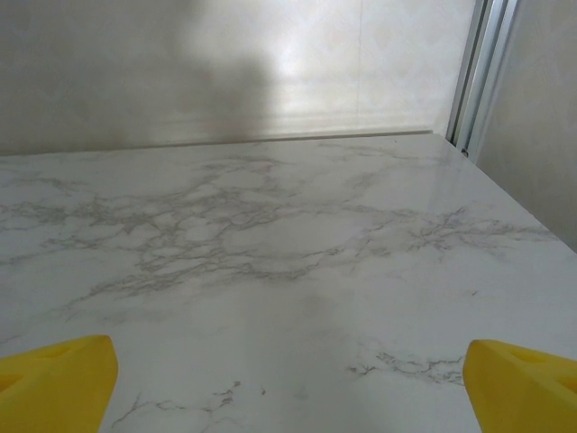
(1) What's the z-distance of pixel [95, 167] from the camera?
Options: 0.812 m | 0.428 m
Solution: 0.428 m
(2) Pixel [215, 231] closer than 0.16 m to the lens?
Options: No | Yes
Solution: No
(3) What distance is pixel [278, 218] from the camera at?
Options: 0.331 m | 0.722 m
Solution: 0.331 m
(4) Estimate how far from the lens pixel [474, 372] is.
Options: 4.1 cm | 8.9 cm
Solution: 8.9 cm
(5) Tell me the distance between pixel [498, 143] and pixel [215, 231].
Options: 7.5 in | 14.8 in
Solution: 14.8 in
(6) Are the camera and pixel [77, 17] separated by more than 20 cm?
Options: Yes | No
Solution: Yes
